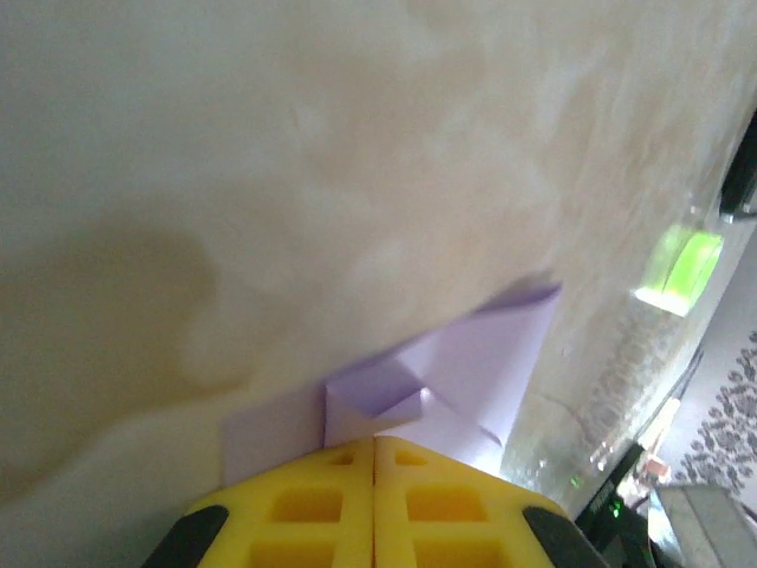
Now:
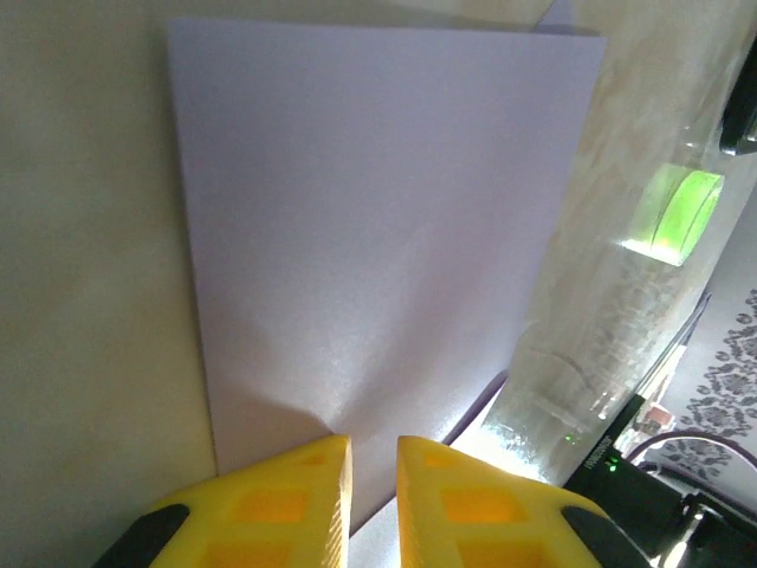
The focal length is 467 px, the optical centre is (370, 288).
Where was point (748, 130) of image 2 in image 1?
[743, 200]
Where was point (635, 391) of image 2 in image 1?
[635, 439]
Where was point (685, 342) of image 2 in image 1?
[679, 397]
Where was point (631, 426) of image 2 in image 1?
[631, 474]
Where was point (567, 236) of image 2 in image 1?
[604, 276]
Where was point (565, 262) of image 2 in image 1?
[601, 299]
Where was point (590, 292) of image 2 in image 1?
[614, 331]
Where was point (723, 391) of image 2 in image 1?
[716, 447]
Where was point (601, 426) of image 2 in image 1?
[603, 473]
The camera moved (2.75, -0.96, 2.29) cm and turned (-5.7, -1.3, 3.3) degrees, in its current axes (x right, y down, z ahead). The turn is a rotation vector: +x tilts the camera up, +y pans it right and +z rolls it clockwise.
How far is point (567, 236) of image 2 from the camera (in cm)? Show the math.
In image 1: (604, 276)
Lens distortion: small
Corrected for the turn = (604, 276) rotated by (5.7, 1.3, -3.3) degrees = (617, 215)
Disparity in x = 617 - 567 = 50 px
Pixels from centre = 617 - 370 = 247 px
Depth = (focal length * move right - pixels from centre * move ahead) / disparity = (467 * 2.75 - 247 * 2.29) / 50 = (1284.25 - 565.63) / 50 = 718.62 / 50 = 14.4 cm
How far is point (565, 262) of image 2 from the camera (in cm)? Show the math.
In image 1: (601, 299)
Lens distortion: small
Corrected for the turn = (601, 299) rotated by (5.7, 1.3, -3.3) degrees = (614, 238)
Disparity in x = 614 - 565 = 49 px
Pixels from centre = 614 - 370 = 244 px
Depth = (focal length * move right - pixels from centre * move ahead) / disparity = (467 * 2.75 - 244 * 2.29) / 49 = (1284.25 - 558.76) / 49 = 725.49 / 49 = 14.8 cm
